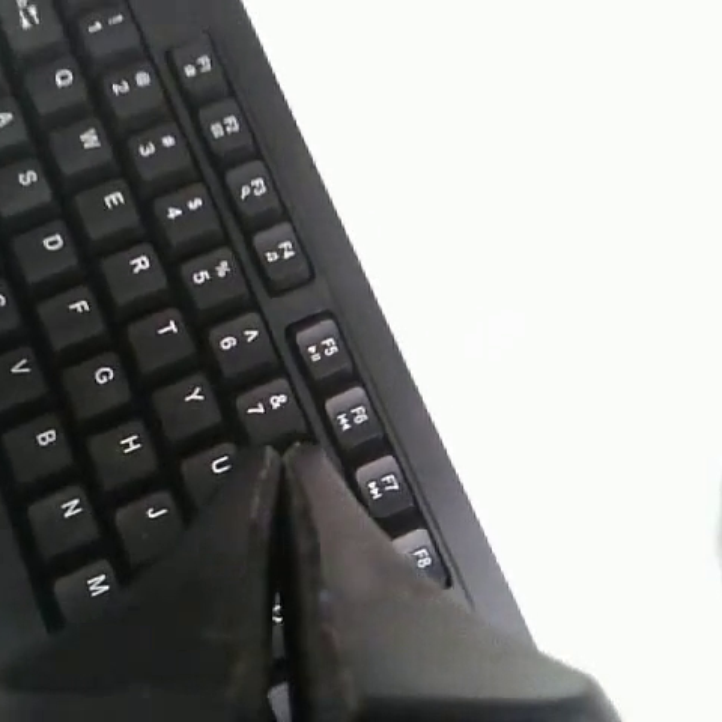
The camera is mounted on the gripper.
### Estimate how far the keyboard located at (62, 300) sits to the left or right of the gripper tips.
I'd say 2.1 inches left.

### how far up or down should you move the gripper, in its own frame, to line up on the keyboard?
That's 0.5 inches up, gripper frame.

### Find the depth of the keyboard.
The keyboard sits about 7.5 inches away.

